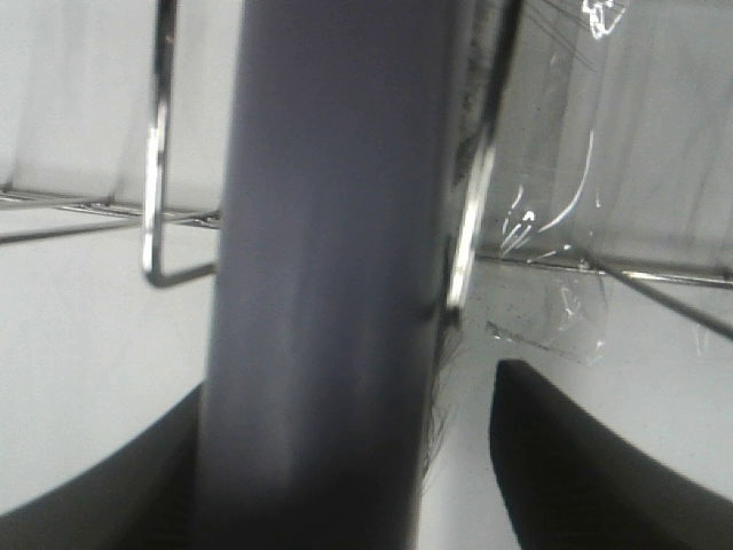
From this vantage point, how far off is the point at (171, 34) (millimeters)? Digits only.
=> 163
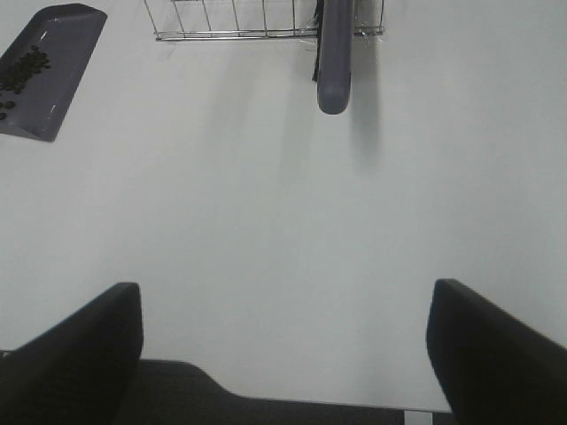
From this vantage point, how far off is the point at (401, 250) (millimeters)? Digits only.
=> 425
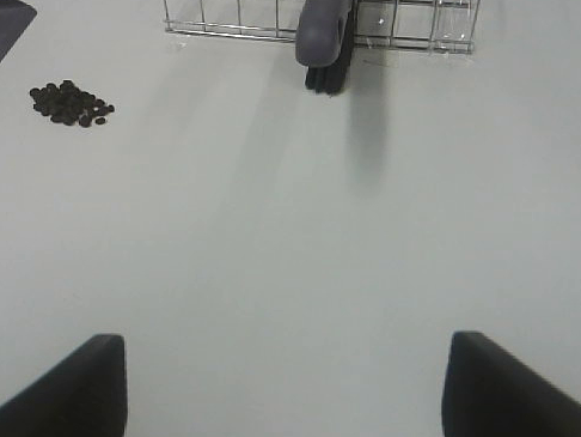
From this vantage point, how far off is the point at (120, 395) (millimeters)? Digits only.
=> 114
